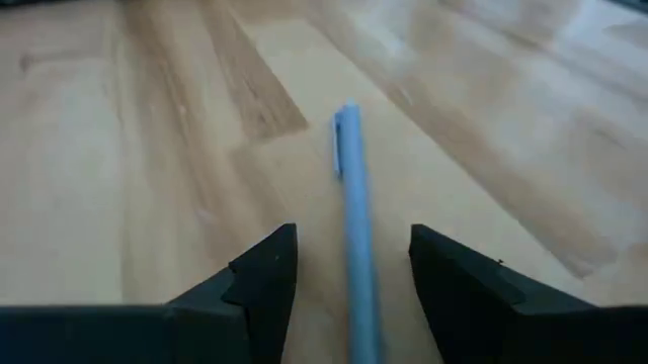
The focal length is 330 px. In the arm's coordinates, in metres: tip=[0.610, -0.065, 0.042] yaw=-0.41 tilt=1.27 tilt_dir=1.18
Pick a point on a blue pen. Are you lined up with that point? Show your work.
Blue pen: pixel (360, 281)
Where the gripper would land if lowered straight down: (356, 250)
Error right in the image ≈ 0.000 m
Error up in the image ≈ -0.011 m
Image right, in the arm's axes = (cos(yaw), sin(yaw)) = (cos(-0.41), sin(-0.41)) = (0.917, -0.399)
Image up, in the arm's axes = (-sin(yaw), cos(yaw)) = (0.399, 0.917)
Move = error right × image right + error up × image up = 0.000 × (0.917, -0.399) + (-0.011) × (0.399, 0.917) = (-0.004, -0.010) m
New position = tip + move = (0.610, -0.065) + (-0.004, -0.010) = (0.606, -0.075) m
Length of the move = √((-0.004)² + (-0.010)²) = 0.011 m
Lined up (within 0.02 m)? 0.011 < 0.02, so yes
